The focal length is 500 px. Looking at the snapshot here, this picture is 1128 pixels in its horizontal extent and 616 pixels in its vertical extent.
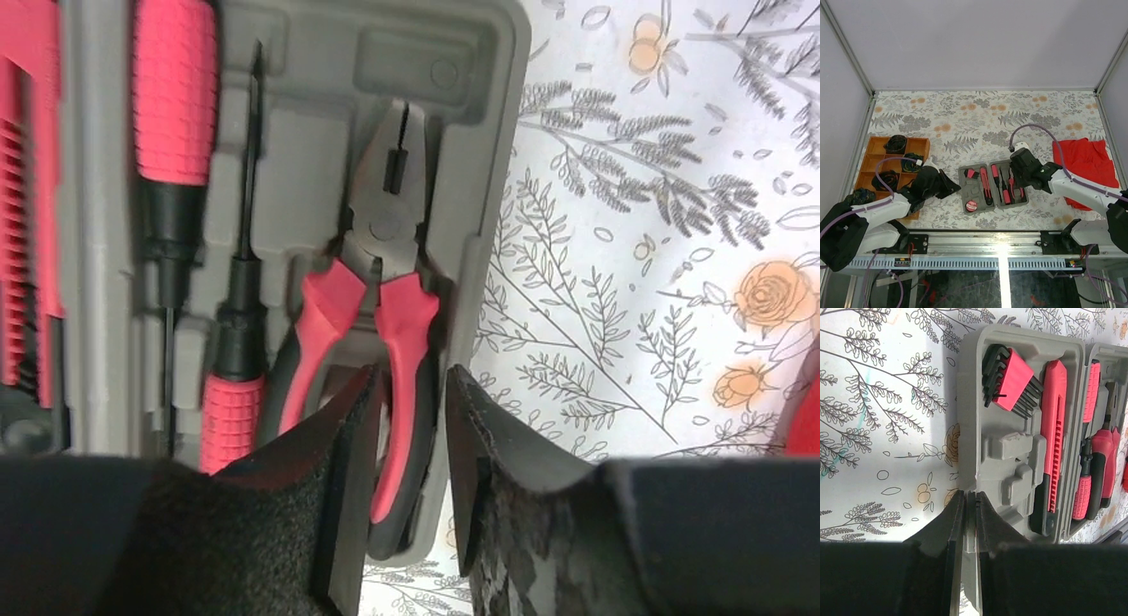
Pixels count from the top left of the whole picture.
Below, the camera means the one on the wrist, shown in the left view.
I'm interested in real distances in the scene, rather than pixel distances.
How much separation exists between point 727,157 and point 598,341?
80 millimetres

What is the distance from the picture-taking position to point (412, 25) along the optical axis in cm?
15.5

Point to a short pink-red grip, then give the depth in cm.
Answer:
[237,385], 17.2 cm

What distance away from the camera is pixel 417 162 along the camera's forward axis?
0.518ft

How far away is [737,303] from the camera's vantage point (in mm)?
195

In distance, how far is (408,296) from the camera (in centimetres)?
16.4

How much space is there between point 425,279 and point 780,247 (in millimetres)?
139

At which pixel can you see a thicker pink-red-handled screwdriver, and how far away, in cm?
[173,103], 14.6 cm

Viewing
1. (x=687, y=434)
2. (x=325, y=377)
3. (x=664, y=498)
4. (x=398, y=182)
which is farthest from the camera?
(x=687, y=434)

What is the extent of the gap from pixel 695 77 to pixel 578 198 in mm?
56

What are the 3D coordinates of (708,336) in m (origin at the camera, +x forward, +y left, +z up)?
(0.198, -0.117, -0.009)

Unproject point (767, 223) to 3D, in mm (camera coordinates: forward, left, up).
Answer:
(187, -133, 34)

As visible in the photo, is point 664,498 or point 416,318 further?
point 416,318

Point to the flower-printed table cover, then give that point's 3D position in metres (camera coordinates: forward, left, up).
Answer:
(628,192), at (0.182, -0.078, 0.044)

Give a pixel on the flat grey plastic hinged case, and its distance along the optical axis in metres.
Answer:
(494, 77), 0.152 metres

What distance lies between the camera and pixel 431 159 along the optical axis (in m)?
0.161

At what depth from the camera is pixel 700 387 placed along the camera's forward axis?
0.670 feet

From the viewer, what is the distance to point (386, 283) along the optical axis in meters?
0.164

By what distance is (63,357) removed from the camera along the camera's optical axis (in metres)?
0.170

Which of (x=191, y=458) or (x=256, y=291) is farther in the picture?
(x=191, y=458)

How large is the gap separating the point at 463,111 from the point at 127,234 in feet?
0.375
